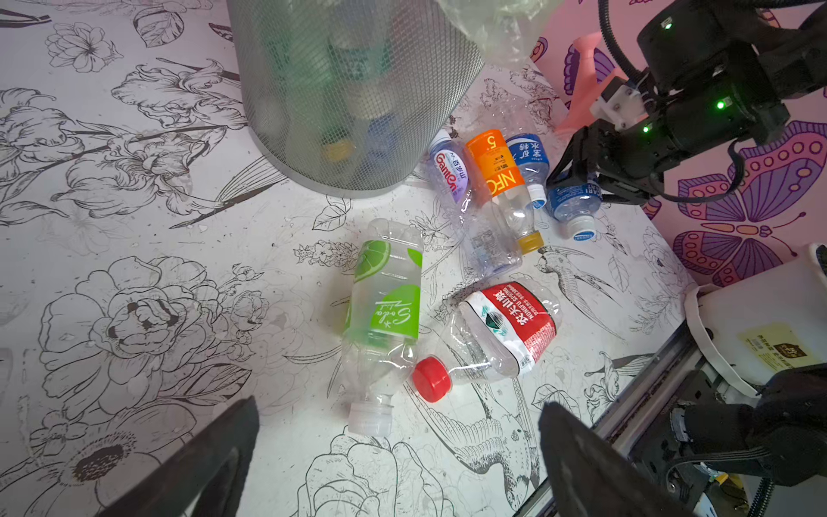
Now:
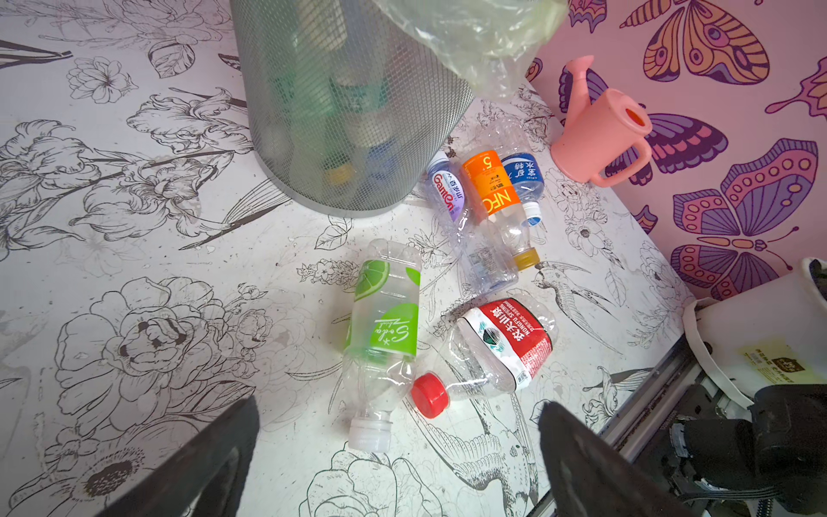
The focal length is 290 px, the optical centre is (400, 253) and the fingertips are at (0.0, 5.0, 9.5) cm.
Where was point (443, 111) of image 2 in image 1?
[449, 80]
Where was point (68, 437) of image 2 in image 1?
[55, 420]
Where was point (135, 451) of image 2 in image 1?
[126, 435]
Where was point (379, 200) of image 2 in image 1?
[379, 179]
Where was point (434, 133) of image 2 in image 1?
[439, 106]
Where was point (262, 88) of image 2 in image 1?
[255, 54]
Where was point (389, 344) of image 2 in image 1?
[390, 327]
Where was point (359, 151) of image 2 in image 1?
[359, 124]
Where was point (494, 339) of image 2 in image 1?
[497, 323]
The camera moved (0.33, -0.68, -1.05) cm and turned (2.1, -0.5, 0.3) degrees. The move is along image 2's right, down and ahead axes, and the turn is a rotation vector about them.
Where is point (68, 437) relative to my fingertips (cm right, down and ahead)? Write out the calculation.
Match in image 1: (55, 420)
Lens distortion: small
Without the rotation = (55, 420) rotated by (-2.1, 0.5, -0.3) degrees = (54, 434)
Disparity in x = 54 − 68 = -14 px
Pixels from centre = 54 − 400 = -346 px
Depth = (focal length × move right − pixels from centre × move ahead) ÷ disparity = (290 × 0.33 − (-346) × (-1.05)) ÷ (-14) = (95.7 − 363.3) ÷ (-14) = -267.6 ÷ (-14) = 19.1 cm
Right of the camera ≈ -21.9 cm
Down from the camera ≈ 11.4 cm
From the fingertips = (right, down, depth) − fingertips = (-21.9, 11.4, 19.1) − (0.0, 5.0, 9.5) = (-21.9, 6.4, 9.6) cm
Between the fingers? no
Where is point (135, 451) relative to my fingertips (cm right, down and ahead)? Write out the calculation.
Match in image 1: (126, 435)
Lens distortion: small
Without the rotation = (126, 435) rotated by (-2.1, 0.5, -0.3) degrees = (125, 450)
Disparity in x = 125 − 135 = -10 px
Pixels from centre = 125 − 400 = -275 px
Depth = (focal length × move right − pixels from centre × move ahead) ÷ disparity = (290 × 0.33 − (-275) × (-1.05)) ÷ (-10) = (95.7 − 288.75) ÷ (-10) = -193.05 ÷ (-10) = 19.3 cm
Right of the camera ≈ -17.6 cm
Down from the camera ≈ 12.4 cm
From the fingertips = (right, down, depth) − fingertips = (-17.6, 12.4, 19.3) − (0.0, 5.0, 9.5) = (-17.6, 7.4, 9.8) cm
Between the fingers? no
